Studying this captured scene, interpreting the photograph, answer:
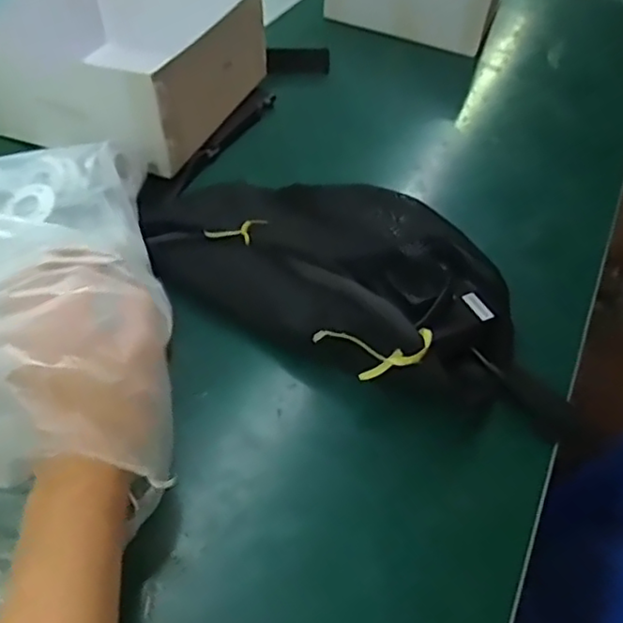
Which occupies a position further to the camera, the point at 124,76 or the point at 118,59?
the point at 118,59

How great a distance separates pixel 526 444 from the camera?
15.98 inches

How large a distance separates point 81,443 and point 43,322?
0.067 meters

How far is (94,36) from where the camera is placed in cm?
70.1

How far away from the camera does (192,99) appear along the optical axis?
53.1 centimetres

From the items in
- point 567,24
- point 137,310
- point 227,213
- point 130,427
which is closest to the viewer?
point 130,427

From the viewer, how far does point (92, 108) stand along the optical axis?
1.711 feet

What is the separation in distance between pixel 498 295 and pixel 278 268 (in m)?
0.156

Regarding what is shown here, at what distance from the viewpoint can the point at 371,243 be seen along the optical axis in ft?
1.585

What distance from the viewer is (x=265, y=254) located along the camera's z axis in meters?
0.456

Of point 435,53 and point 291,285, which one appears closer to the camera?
point 291,285

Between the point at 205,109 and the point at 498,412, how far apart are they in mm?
356

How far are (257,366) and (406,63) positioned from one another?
0.517m

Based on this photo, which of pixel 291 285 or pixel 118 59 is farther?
pixel 118 59

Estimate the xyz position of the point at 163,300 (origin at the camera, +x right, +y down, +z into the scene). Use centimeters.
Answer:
(-9.8, -0.7, 41.7)

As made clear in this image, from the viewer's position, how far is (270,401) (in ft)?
1.361

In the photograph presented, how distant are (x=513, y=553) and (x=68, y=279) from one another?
0.975 feet

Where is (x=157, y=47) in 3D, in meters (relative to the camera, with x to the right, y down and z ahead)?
(-0.171, -0.293, 0.696)

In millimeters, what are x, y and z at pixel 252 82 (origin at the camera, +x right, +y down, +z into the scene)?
(-59, -230, 628)

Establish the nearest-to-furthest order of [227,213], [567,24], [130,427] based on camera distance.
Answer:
[130,427] < [227,213] < [567,24]

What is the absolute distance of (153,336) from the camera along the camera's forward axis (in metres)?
0.344

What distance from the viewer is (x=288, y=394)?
0.415 m

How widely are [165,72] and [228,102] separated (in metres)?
0.105
